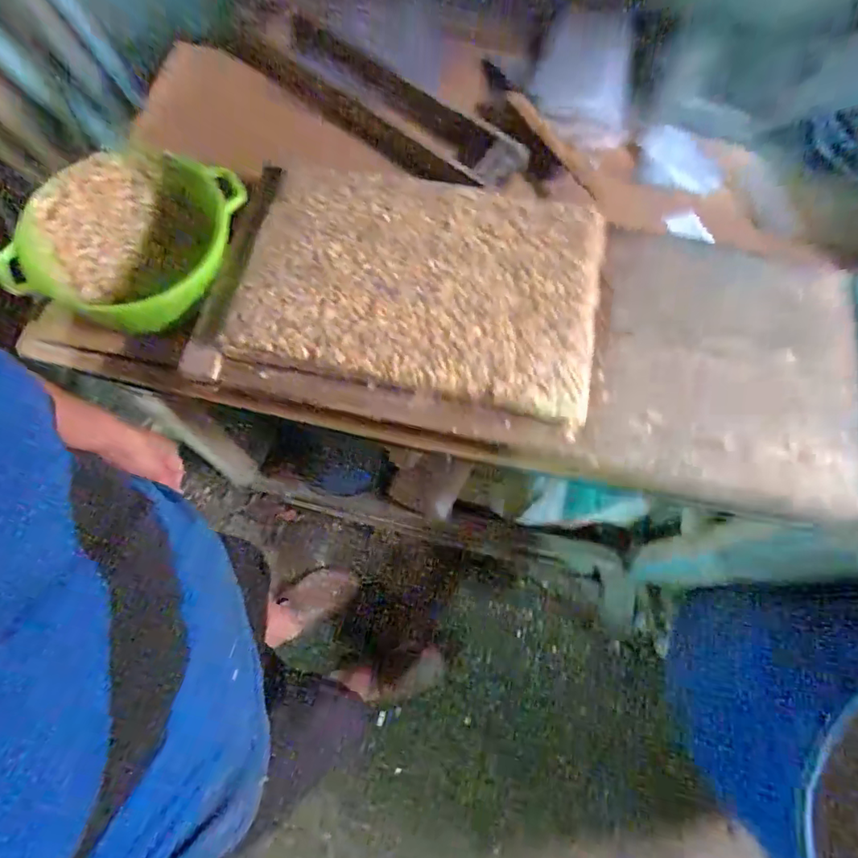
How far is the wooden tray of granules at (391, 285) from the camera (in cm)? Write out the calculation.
Opposite edges: (215, 276), (596, 330)
Actual size ~ 41.1 cm
Apparent size = sqrt((596 - 215)**2 + (330 - 276)**2) = 385 px
Focal length ~ 530 px
Depth = focal length * actual size / apparent size = 530 * 41.1 / 385 = 56.6 cm
